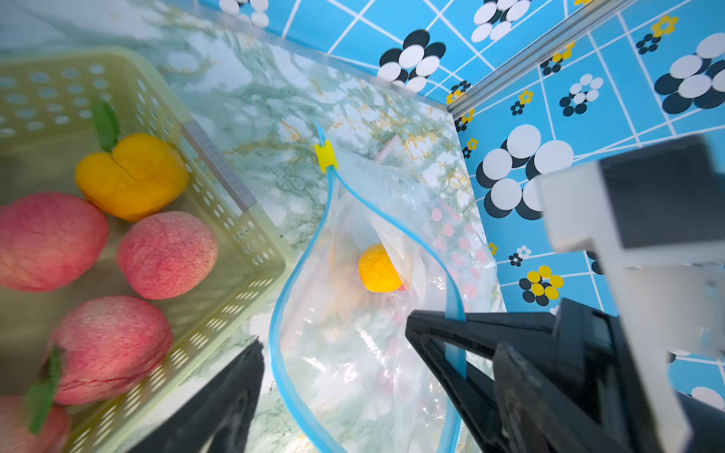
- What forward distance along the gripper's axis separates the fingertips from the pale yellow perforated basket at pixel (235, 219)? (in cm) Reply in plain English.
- It's 14.7 cm.
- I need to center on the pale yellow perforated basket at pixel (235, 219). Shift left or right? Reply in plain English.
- Left, as far as I can tell.
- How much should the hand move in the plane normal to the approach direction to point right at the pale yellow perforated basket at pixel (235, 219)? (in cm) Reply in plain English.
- The gripper should go 13.0 cm left and 2.4 cm down.
